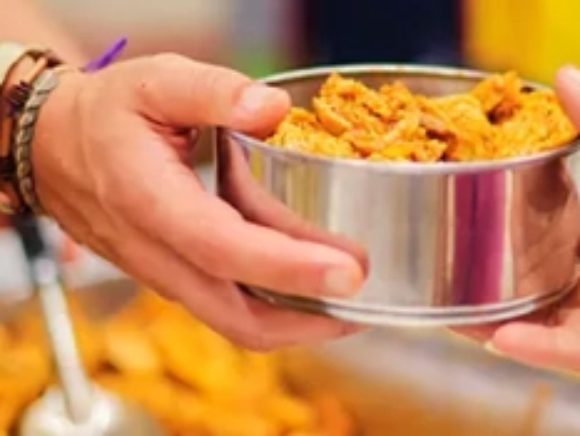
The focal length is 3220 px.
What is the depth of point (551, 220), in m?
1.125
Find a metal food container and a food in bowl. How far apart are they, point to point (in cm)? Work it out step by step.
Metal food container: at (416, 215), depth ≈ 109.9 cm
Food in bowl: at (426, 123), depth ≈ 112.9 cm
Gap in the image plane ≈ 3.2 cm
Depth gap = 112.9 − 109.9 = 3.0 cm
Distance = √(gap in the image plane² + depth gap²) = √(3.2² + 3.0²) = 4.4 cm
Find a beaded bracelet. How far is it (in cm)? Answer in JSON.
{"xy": [33, 115], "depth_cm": 125.8}
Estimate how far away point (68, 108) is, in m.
1.242
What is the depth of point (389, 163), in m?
1.091
